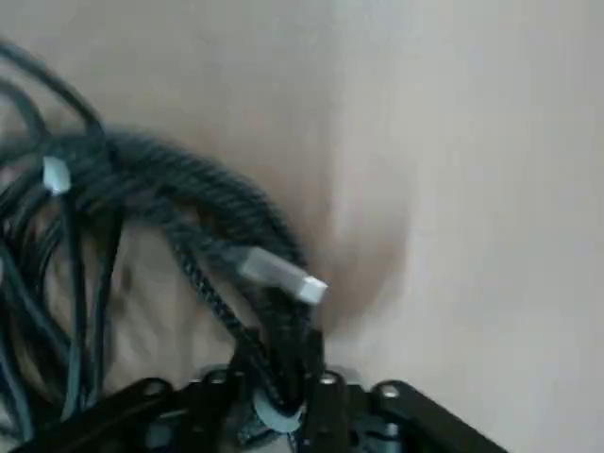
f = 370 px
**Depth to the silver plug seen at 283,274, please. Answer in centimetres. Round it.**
12 cm

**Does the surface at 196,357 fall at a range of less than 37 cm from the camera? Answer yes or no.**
yes

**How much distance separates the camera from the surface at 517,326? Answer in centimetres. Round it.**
15 cm

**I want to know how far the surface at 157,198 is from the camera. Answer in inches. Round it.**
5 in

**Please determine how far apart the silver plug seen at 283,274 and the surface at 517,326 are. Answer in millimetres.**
104 mm

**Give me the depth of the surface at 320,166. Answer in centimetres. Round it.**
14 cm

